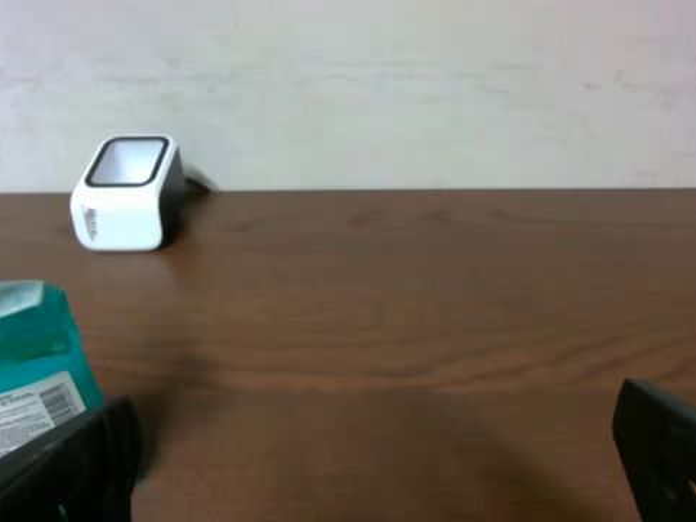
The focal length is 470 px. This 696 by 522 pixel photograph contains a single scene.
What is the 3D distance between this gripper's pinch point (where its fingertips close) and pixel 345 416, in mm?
213

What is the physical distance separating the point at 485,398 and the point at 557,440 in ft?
0.16

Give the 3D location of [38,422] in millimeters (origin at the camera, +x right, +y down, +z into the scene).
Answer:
(-134, 70, 208)

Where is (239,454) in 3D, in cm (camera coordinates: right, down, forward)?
(-6.3, 11.3, 27.7)

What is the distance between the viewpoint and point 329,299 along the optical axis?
0.41 metres

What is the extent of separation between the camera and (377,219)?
53.0 centimetres

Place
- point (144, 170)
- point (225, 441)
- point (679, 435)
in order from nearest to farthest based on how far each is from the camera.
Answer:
point (679, 435)
point (225, 441)
point (144, 170)

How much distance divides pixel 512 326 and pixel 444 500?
160mm

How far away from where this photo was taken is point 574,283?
413 millimetres

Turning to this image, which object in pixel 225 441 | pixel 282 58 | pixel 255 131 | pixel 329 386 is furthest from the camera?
pixel 255 131

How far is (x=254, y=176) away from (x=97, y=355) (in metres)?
0.31

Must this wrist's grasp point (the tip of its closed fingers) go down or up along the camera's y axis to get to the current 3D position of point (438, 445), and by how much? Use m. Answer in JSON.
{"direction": "down", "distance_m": 0.075}

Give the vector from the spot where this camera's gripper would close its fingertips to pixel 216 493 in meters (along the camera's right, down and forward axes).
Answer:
(-0.074, 0.091, 0.161)

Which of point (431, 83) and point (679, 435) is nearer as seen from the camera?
point (679, 435)

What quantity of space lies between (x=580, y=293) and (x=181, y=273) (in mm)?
360

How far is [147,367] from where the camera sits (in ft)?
1.12

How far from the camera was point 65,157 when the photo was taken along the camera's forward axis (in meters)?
0.60

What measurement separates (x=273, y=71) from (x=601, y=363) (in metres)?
0.44

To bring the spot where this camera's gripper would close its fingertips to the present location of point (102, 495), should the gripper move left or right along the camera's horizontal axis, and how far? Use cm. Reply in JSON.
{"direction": "left", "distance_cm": 4.7}

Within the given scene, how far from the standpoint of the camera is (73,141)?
0.59m

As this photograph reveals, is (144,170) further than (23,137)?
No

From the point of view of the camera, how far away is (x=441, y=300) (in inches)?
15.66

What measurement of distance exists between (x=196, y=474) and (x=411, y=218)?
1.151 feet

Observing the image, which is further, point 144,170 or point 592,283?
point 144,170

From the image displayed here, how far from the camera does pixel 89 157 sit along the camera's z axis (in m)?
0.60

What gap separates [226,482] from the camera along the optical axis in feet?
0.86

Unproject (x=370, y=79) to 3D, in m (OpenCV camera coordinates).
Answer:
(0.026, -0.207, 0.532)
